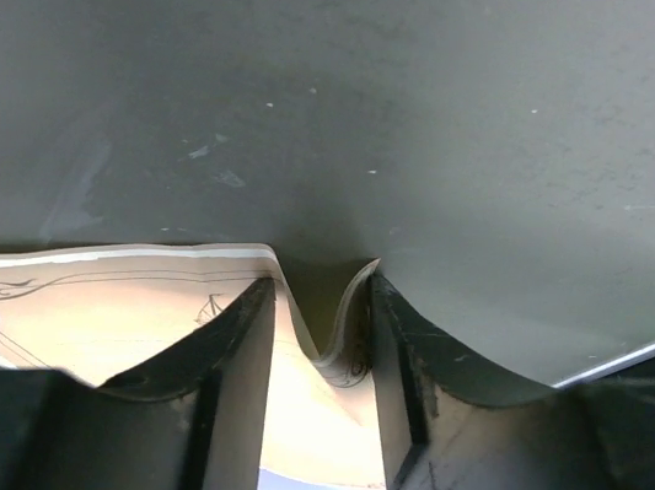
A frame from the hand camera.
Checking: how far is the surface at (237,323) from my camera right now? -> 0.10 m
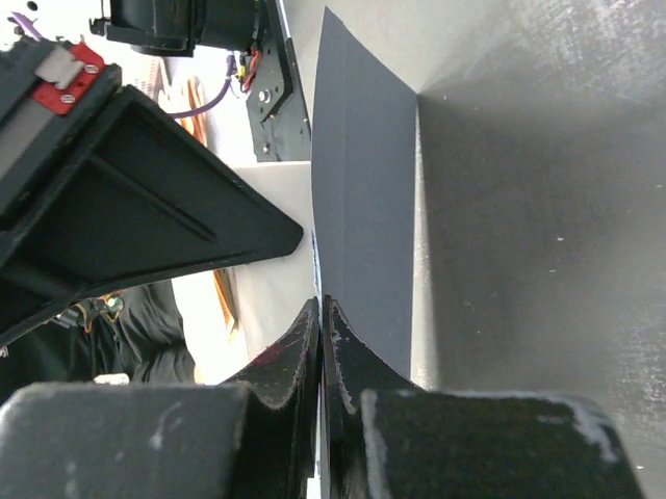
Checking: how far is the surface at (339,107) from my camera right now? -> 0.17 m
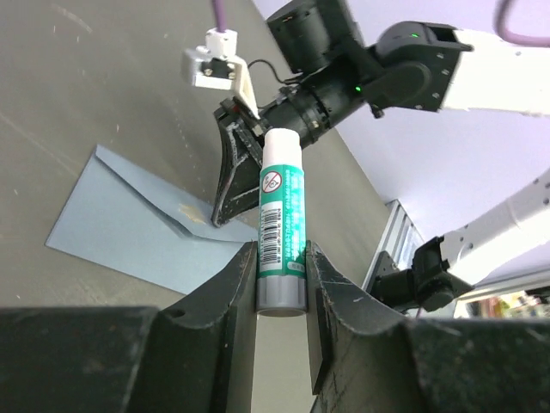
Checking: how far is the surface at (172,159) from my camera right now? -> 0.38 m
